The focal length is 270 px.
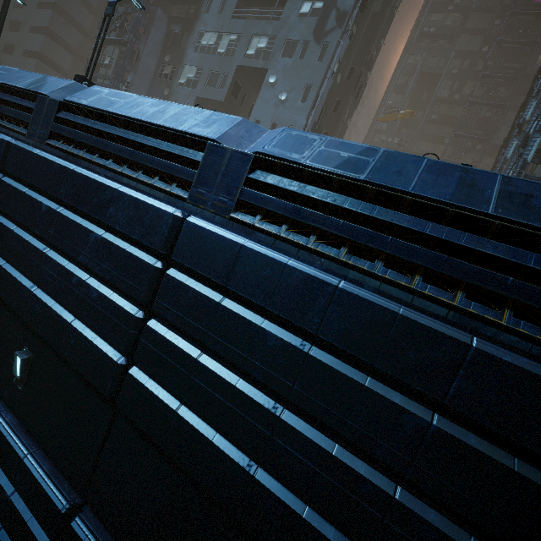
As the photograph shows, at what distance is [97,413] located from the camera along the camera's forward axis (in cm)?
521

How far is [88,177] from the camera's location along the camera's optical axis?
5.46 meters

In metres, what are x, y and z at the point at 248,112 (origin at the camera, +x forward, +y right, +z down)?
(24.83, -2.06, -14.55)

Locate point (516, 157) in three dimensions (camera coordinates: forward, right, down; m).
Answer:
(16.56, 15.04, -6.91)

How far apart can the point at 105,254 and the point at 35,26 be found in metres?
49.6

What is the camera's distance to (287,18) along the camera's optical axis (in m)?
20.1

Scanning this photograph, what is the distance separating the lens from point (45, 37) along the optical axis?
3294cm

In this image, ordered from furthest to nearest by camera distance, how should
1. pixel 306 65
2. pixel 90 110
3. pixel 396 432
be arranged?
pixel 306 65 > pixel 90 110 > pixel 396 432

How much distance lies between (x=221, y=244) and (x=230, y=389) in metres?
2.12

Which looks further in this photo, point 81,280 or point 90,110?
point 90,110

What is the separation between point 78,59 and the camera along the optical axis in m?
37.4

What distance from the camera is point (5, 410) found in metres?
6.45

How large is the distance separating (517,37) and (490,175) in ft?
169

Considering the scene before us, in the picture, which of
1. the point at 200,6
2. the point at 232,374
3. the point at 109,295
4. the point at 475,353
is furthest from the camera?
the point at 200,6

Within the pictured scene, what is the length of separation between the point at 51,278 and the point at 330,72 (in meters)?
20.9

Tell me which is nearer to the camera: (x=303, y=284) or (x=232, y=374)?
(x=303, y=284)

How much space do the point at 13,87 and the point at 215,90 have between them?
1743 cm

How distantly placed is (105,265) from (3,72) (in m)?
9.24

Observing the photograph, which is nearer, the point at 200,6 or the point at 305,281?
the point at 305,281

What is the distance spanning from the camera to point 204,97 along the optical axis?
74.4ft

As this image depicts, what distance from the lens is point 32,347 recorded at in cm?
617

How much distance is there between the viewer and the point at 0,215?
22.4 ft

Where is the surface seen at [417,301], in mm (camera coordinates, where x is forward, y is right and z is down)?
(3430, 1860, 391)
